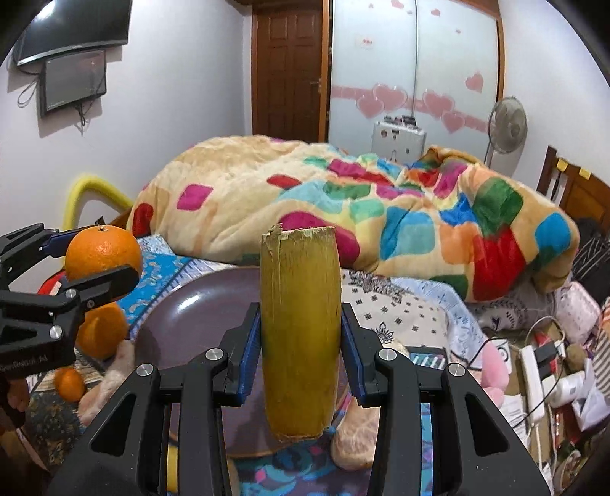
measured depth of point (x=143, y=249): 413 millimeters
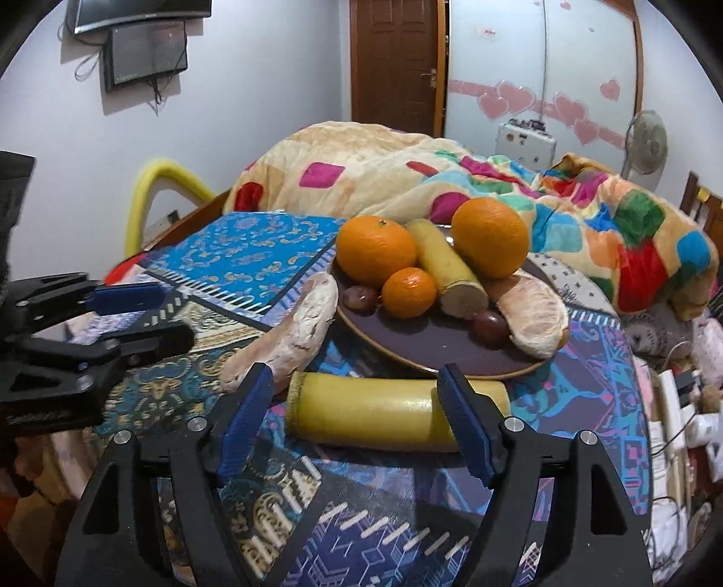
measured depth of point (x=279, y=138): 1667 millimeters
